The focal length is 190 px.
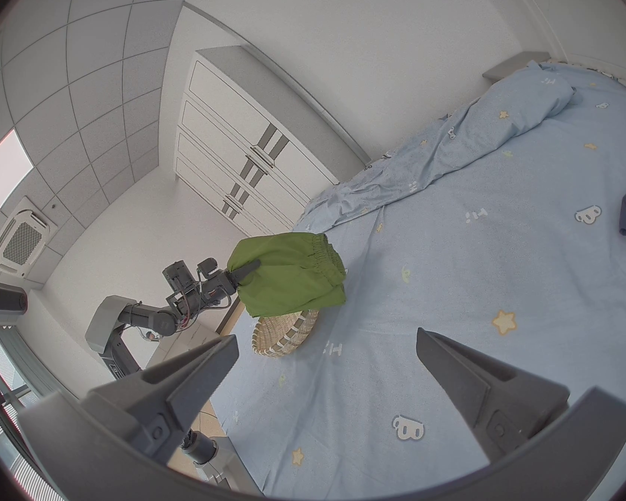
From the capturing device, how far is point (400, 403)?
0.230 metres

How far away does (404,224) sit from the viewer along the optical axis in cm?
51.4

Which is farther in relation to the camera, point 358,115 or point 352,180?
point 358,115

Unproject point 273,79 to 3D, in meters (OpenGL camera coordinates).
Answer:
(-0.337, 1.382, -1.223)

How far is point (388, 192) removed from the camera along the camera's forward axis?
65.4 centimetres

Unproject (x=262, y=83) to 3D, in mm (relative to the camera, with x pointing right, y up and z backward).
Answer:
(-393, 1245, -1140)

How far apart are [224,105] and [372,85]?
3.639 ft

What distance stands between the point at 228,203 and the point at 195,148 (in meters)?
0.710

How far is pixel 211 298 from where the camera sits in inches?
15.52

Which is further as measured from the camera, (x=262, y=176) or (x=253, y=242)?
(x=262, y=176)

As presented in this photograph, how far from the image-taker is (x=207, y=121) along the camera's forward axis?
1314 millimetres

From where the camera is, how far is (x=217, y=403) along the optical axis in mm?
608

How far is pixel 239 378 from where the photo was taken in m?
0.626

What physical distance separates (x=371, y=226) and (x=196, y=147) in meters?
1.884

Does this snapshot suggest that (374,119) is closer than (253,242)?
No

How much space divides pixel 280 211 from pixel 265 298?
150.7 cm

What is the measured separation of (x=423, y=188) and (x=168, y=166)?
13.202 feet

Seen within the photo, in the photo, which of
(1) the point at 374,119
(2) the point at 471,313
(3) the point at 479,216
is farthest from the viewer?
(1) the point at 374,119

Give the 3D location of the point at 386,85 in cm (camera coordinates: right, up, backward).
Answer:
(52.8, 119.4, -106.3)

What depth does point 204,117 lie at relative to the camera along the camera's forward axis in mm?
1286

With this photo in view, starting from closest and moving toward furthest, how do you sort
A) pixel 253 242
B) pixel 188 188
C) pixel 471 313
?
pixel 471 313, pixel 253 242, pixel 188 188

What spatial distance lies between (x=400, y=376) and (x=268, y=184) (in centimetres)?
166.7

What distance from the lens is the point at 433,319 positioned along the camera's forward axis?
282mm
